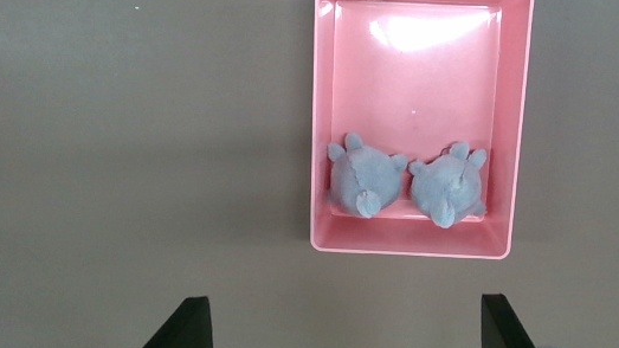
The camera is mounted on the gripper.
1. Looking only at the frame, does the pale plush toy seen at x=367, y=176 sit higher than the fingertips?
Yes
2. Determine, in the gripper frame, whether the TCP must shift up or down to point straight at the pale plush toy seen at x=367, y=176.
Down
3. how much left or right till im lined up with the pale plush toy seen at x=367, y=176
Right: 0.003 m
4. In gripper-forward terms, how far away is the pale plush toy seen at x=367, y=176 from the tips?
0.414 m
